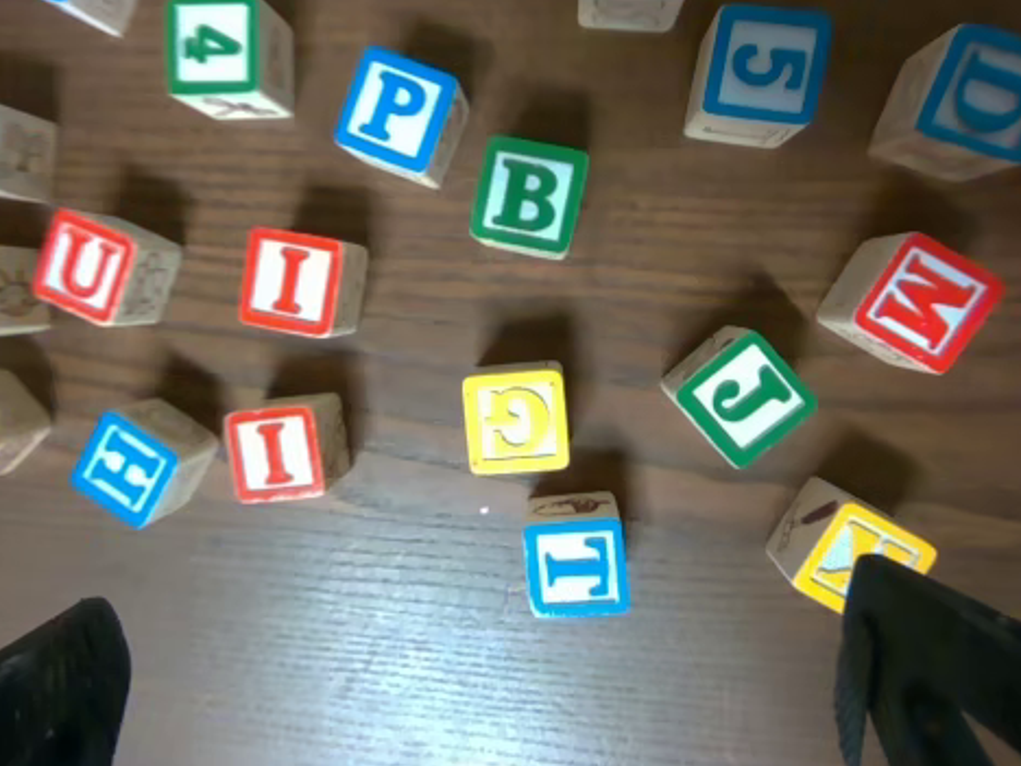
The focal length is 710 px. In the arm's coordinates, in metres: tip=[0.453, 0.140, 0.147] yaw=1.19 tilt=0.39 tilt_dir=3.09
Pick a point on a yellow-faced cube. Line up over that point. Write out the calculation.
Yellow-faced cube: at (515, 393)
Going straight down, the gripper lands at: (517, 472)
Offset right in the image ≈ 0.000 m
Offset up in the image ≈ 0.025 m
Image right, in the arm's axes = (cos(yaw), sin(yaw)) = (cos(1.19), sin(1.19)) = (0.372, 0.928)
Image up, in the arm's axes = (-sin(yaw), cos(yaw)) = (-0.928, 0.372)
Move = offset right × image right + offset up × image up = 0.000 × (0.372, 0.928) + 0.025 × (-0.928, 0.372) = (-0.023, 0.009) m
New position = tip + move = (0.453, 0.140) + (-0.023, 0.009) = (0.430, 0.149) m
Distance to move = √((-0.023)² + 0.009²) = 0.025 m
Lined up already (within 0.02 m)? 0.025 ≥ 0.02, so no
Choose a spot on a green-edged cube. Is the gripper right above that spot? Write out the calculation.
Green-edged cube: at (535, 173)
Going straight down, the gripper lands at: (517, 472)
Offset right in the image ≈ 0.005 m
Offset up in the image ≈ 0.088 m
Image right, in the arm's axes = (cos(yaw), sin(yaw)) = (cos(1.19), sin(1.19)) = (0.372, 0.928)
Image up, in the arm's axes = (-sin(yaw), cos(yaw)) = (-0.928, 0.372)
Move = offset right × image right + offset up × image up = 0.005 × (0.372, 0.928) + 0.088 × (-0.928, 0.372) = (-0.080, 0.037) m
New position = tip + move = (0.453, 0.140) + (-0.080, 0.037) = (0.373, 0.177) m
Distance to move = √((-0.080)² + 0.037²) = 0.088 m
Lined up (within 0.02 m)? 0.088 ≥ 0.02, so no
